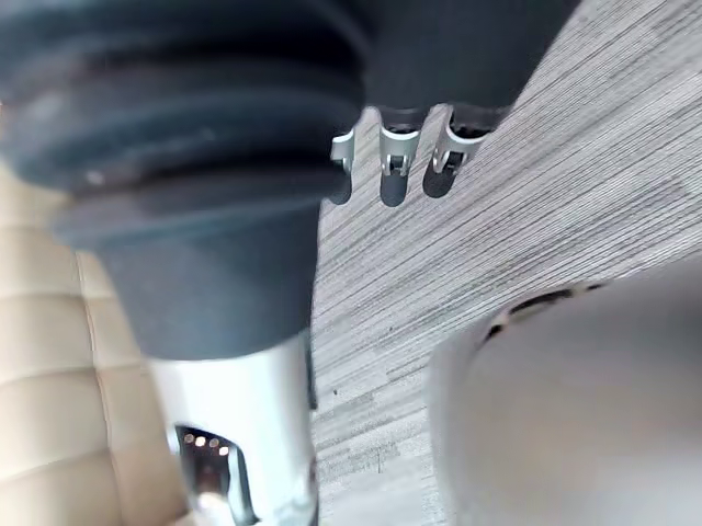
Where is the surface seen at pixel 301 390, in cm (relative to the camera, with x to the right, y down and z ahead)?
(-0.7, 2.0, 5.9)

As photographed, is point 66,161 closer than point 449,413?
Yes

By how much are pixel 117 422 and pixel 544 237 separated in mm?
946

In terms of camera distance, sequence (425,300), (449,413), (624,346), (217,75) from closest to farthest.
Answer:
(217,75), (624,346), (449,413), (425,300)

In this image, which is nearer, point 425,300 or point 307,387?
point 307,387

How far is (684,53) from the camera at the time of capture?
43.6 cm

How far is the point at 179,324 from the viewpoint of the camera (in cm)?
5.0

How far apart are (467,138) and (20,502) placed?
0.89 m

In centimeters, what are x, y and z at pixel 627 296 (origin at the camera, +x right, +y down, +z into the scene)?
(6.5, 0.5, 7.4)

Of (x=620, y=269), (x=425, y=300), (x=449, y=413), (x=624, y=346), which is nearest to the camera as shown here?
(x=624, y=346)

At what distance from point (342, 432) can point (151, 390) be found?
54.2cm

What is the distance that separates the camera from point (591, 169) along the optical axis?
48.1 cm

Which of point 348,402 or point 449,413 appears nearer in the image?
point 449,413

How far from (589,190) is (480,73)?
0.54 metres

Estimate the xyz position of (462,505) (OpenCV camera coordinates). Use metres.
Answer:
(0.028, 0.054, 0.077)

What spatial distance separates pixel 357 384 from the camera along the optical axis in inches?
25.01

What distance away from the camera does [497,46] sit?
5.9 cm

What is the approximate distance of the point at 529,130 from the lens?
1.730 ft

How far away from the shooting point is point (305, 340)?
2.38 inches

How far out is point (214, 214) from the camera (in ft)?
0.15

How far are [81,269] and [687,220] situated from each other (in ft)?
4.04

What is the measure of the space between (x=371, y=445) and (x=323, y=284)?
12.67 inches

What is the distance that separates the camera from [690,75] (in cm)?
43.2
